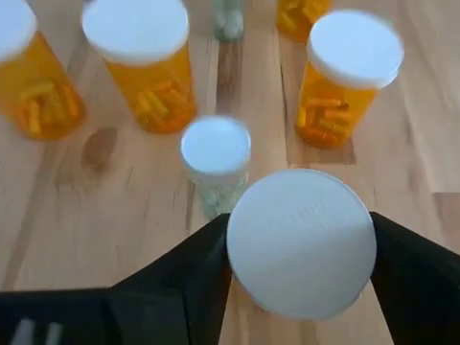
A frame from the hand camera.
Operator: For the white cap seen at column 301, row 243, the stationary target, which direction must the bottle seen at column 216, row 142 be moved horizontally in the image?
Robot: right
Operator: Is the white cap seen at column 301, row 243 too wide for the robot's fingers, which open to 1 in?
Robot: Yes
Operator: Image-space vertical direction of the bottle relative to the white cap seen at column 301, row 243: up or down?
Robot: up
